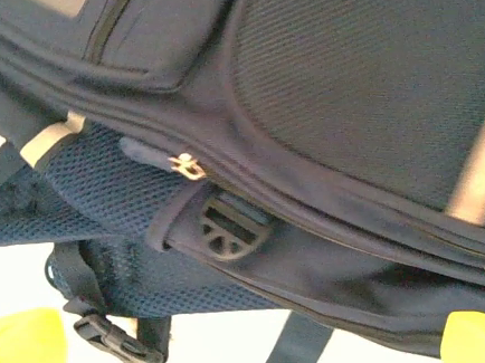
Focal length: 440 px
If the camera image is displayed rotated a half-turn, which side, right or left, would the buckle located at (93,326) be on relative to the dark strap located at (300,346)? right
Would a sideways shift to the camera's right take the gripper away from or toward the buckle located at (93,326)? away from
